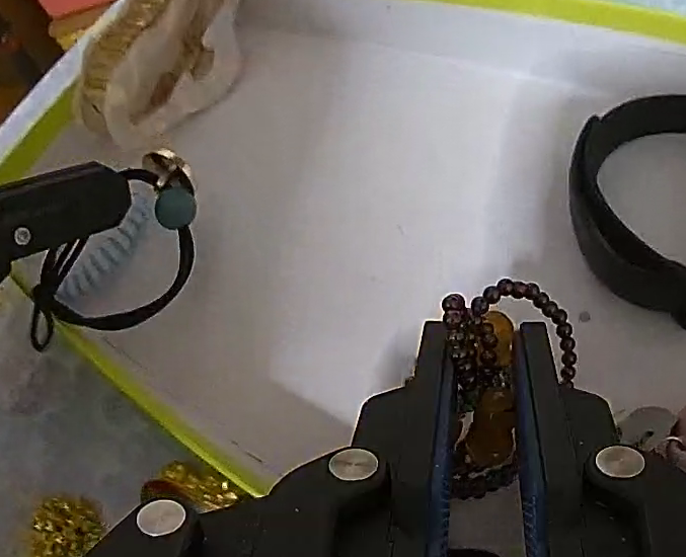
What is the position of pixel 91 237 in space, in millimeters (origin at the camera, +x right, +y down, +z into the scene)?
(-94, -12, 218)

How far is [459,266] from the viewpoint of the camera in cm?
16.4

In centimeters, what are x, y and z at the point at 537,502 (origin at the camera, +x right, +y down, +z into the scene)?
(2.3, 2.9, 7.4)

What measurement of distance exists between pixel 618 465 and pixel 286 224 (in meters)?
0.139

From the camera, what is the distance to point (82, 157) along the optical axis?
0.824 feet

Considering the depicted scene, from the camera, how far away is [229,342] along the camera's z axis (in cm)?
18.0

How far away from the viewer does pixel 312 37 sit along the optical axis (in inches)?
9.61

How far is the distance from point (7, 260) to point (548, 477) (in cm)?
14.2

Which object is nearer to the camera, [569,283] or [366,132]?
[569,283]

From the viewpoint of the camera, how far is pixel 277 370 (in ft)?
0.555

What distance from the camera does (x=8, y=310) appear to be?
23.0 cm

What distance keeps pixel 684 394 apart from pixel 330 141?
0.137 metres

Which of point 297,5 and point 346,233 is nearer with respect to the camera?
point 346,233

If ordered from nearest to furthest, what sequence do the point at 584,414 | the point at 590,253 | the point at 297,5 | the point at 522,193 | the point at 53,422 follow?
the point at 584,414 → the point at 590,253 → the point at 522,193 → the point at 53,422 → the point at 297,5

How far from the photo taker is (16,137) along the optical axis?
305 mm

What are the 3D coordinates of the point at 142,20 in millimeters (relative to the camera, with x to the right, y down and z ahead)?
(-80, -93, 215)

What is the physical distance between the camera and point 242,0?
0.821 feet

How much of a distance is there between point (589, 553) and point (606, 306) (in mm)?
89

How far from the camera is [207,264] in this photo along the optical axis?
19.9cm

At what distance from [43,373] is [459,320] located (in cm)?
15.7

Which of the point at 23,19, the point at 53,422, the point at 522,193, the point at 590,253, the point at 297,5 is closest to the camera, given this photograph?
the point at 590,253

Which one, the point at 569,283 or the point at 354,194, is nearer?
the point at 569,283

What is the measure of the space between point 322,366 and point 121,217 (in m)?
0.079
